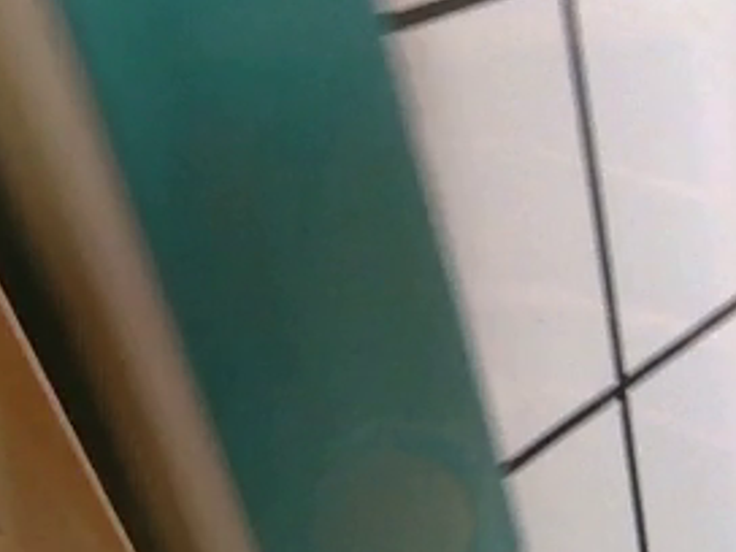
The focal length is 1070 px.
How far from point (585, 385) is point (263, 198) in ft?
0.552

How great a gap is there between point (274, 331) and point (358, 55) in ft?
0.093

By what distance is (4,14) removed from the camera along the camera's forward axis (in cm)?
8.0

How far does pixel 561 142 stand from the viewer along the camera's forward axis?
0.799 ft

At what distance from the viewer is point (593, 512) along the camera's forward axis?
26.5 cm

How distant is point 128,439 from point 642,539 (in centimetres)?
21.3

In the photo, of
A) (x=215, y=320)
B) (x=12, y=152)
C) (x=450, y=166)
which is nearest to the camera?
(x=12, y=152)

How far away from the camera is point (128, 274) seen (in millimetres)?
89

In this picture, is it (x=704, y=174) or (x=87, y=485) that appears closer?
(x=87, y=485)

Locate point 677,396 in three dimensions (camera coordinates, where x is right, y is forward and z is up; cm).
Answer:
(7.8, 28.7, -3.1)

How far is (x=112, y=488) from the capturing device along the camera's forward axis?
0.328ft

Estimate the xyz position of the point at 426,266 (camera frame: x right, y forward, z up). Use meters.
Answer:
(0.005, 0.110, 0.001)

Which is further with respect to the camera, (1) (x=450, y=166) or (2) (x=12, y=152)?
(1) (x=450, y=166)

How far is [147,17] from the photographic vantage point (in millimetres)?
98

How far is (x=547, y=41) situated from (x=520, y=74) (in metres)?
0.012

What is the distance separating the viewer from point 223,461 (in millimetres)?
111

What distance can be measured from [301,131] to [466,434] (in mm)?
38

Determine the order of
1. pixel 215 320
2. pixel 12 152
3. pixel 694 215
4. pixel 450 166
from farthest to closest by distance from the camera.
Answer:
pixel 694 215 → pixel 450 166 → pixel 215 320 → pixel 12 152

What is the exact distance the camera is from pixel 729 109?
293 mm

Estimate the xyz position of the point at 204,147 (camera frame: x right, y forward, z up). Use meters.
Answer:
(-0.016, 0.102, 0.012)

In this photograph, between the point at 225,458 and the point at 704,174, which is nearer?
the point at 225,458

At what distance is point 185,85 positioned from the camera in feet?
0.327

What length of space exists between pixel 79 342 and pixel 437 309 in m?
0.038
